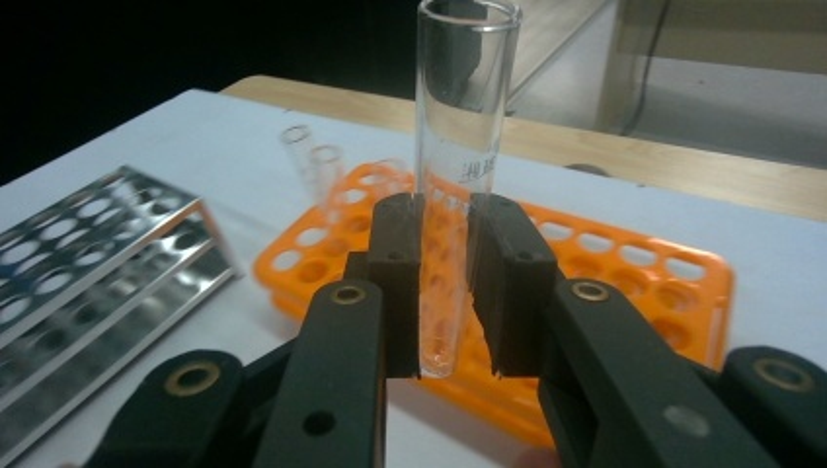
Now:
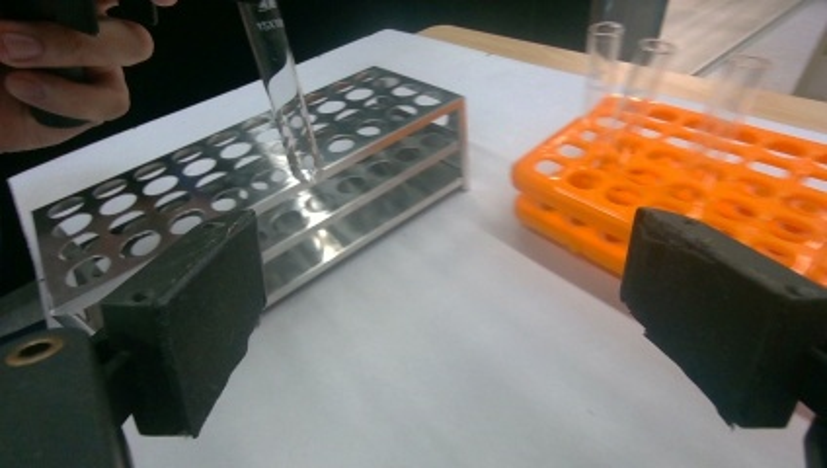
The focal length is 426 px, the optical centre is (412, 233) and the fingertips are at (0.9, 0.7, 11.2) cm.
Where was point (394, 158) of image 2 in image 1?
[141, 270]
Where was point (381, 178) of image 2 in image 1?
[119, 300]
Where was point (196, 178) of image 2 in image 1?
out of view
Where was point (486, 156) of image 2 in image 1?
[266, 232]
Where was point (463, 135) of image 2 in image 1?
[215, 231]
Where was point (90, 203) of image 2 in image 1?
out of view
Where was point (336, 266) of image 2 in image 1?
[96, 394]
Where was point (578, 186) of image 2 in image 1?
[304, 280]
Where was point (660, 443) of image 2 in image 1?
out of view
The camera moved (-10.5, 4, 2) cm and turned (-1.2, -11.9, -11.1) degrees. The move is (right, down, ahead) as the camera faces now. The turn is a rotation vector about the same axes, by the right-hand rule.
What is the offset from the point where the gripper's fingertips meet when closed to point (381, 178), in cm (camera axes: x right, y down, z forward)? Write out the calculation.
Match in image 1: (119, 300)
Lens distortion: small
Corrected for the turn = (119, 300) rotated by (1.2, 11.9, 11.1) degrees = (229, 241)
Shift in x = 229 - 381 = -152 px
Pixels from centre = 229 - 412 = -183 px
Depth = (focal length * move right - pixels from centre * move ahead) / shift = (426 * (-10.5) - (-183) * 2) / (-152) = (-4473 - (-366)) / (-152) = -4107 / (-152) = 27.0 cm
Right of the camera = (x - centre x) * depth / focal length = (381 - 412) * 27.0 / 426 = -2.0 cm
Down from the camera = (y - centre y) * depth / focal length = (178 - 233) * 27.0 / 426 = -3.5 cm
From the fingertips = (right, down, depth) - fingertips = (-2.0, -3.5, 27.0) - (0.9, 0.7, 11.2) = (-2.9, -4.2, 15.8) cm
Would closing now pinch that exact spot? no
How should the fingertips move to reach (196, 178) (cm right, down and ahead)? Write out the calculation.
Match in image 1: out of view, so can't triangulate
Depth by eye ≈ 24.0 cm
Right of the camera = (x - centre x) * depth / focal length = (196 - 412) * 24.0 / 426 = -12.2 cm
Down from the camera = (y - centre y) * depth / focal length = (178 - 233) * 24.0 / 426 = -3.1 cm
From the fingertips = (right, down, depth) - fingertips = (-12.2, -3.1, 24.0) - (0.9, 0.7, 11.2) = (-13.1, -3.8, 12.8) cm
Would closing now pinch that exact spot? no
